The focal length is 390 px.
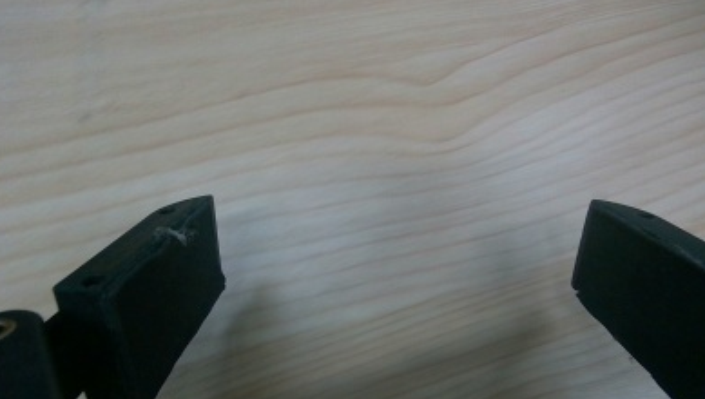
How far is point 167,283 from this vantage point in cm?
7.2

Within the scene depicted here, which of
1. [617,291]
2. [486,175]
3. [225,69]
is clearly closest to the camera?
[617,291]

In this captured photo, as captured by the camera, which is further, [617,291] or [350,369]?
[350,369]

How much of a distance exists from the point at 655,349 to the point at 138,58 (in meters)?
0.178

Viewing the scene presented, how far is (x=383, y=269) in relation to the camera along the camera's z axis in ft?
0.365

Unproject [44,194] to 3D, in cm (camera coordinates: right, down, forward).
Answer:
(-9.8, -0.1, 12.6)

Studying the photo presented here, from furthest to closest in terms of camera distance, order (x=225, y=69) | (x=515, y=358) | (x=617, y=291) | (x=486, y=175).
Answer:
(x=225, y=69)
(x=486, y=175)
(x=515, y=358)
(x=617, y=291)

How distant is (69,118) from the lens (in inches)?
5.48

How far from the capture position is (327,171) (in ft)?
0.415

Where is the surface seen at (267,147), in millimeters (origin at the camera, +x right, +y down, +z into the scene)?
(-28, -17, 131)

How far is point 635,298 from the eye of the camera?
0.234ft

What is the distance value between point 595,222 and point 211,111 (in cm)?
12.1

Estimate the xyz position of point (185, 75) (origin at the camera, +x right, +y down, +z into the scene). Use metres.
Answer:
(-0.062, -0.046, 0.147)

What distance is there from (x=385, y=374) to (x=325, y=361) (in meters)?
0.016

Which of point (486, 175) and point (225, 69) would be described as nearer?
point (486, 175)

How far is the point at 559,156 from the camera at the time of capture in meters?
0.126

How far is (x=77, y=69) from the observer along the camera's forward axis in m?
0.150

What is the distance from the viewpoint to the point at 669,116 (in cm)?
13.2

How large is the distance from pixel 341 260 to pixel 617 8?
0.500 feet

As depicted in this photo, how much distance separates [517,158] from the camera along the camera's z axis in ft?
0.414

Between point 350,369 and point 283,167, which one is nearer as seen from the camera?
point 350,369

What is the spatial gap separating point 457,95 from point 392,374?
0.310ft

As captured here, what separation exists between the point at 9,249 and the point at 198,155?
6.0 cm
